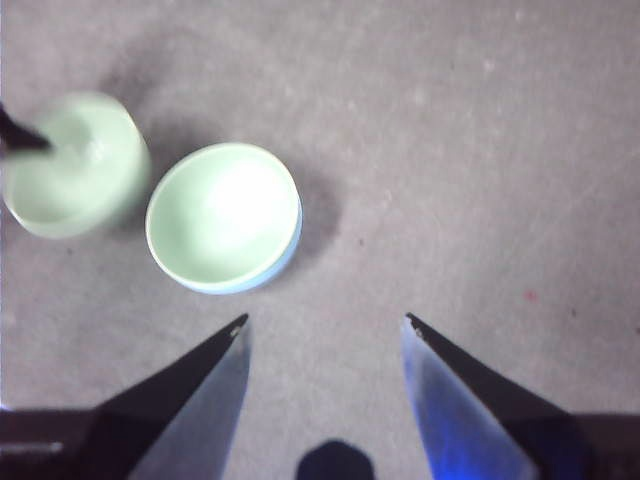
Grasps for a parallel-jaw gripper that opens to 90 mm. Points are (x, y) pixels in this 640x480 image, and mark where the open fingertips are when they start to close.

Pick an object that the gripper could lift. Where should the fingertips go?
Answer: [[155, 271], [225, 224]]

